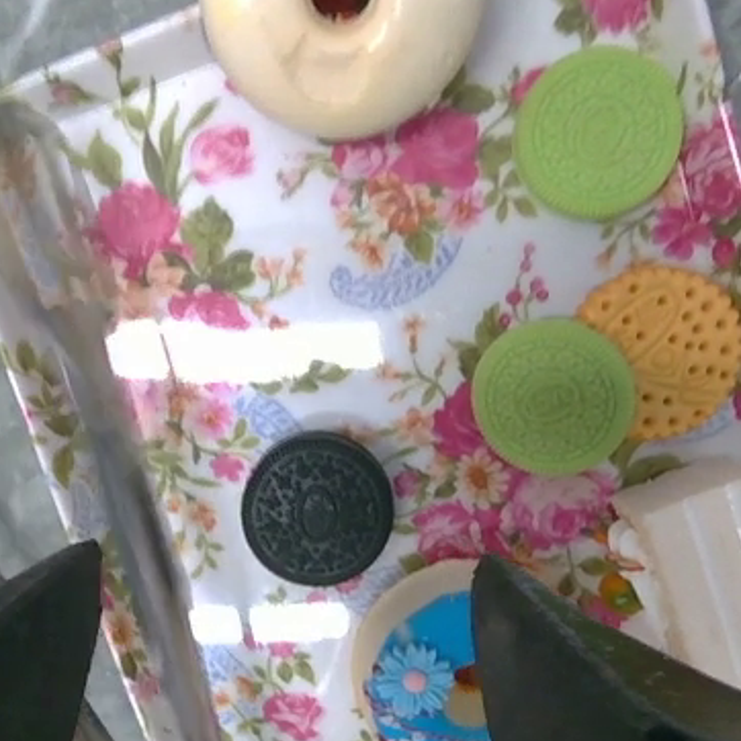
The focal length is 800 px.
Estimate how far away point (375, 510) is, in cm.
23.5
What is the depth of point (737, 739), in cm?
6.6
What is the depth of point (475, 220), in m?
0.230
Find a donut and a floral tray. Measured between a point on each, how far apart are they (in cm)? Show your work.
Donut: pixel (344, 74), depth ≈ 19.7 cm
Floral tray: pixel (312, 285), depth ≈ 23.9 cm
Gap across the image ≈ 4.4 cm
Depth gap = 23.9 - 19.7 = 4.2 cm
Distance = sqrt(gap across the image^2 + depth gap^2) = sqrt(4.4^2 + 4.2^2) = 6.1 cm
